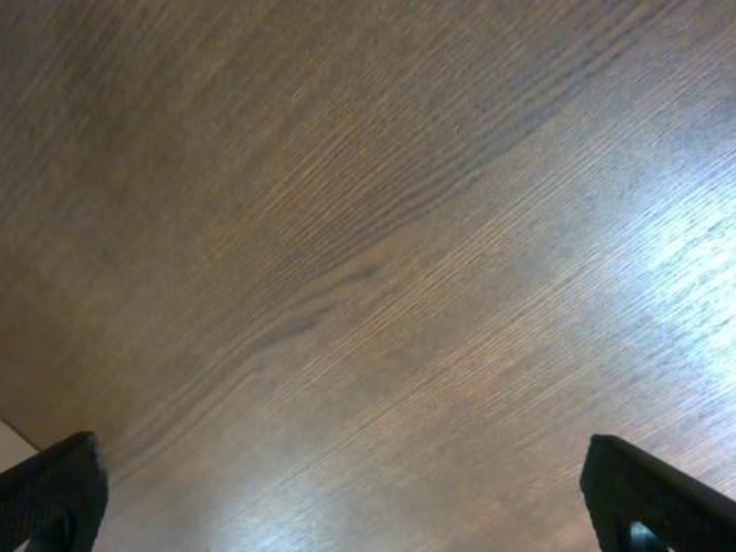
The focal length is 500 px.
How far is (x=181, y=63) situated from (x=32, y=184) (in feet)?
0.38

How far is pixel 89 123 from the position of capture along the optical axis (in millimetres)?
262

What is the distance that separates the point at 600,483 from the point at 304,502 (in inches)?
11.55

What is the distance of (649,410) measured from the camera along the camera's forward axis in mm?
303

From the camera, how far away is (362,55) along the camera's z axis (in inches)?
9.62

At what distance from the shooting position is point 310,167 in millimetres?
265

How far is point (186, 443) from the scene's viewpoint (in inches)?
13.14

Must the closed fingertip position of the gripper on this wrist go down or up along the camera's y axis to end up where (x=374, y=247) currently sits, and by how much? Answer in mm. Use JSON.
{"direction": "up", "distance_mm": 50}

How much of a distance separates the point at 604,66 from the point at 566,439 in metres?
0.21

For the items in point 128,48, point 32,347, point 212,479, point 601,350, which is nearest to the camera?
point 128,48

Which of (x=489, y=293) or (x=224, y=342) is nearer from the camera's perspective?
(x=489, y=293)

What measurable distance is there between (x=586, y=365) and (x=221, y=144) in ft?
0.79

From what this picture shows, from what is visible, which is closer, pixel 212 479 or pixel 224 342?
pixel 224 342

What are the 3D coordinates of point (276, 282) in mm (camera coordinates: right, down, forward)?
(-53, 4, 289)

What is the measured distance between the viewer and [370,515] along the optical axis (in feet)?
1.13

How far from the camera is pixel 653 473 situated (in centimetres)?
7.7

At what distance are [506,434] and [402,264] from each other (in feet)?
0.43

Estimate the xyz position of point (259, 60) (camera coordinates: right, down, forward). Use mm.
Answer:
(-55, -109, 247)

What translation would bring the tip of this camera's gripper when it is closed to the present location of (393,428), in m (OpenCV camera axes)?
(0.020, 0.063, 0.224)

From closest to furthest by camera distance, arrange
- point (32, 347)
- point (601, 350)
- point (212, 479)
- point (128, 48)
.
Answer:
point (128, 48), point (601, 350), point (32, 347), point (212, 479)

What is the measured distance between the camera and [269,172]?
266mm

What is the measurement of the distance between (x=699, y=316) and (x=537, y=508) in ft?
0.52

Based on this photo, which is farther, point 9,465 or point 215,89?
point 9,465

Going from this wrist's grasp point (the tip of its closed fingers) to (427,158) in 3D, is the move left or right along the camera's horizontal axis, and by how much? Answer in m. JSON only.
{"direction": "right", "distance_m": 0.034}

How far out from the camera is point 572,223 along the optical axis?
267 millimetres

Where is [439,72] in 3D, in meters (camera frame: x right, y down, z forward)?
(0.035, -0.100, 0.245)

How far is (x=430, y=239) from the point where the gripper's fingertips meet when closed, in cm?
19.1
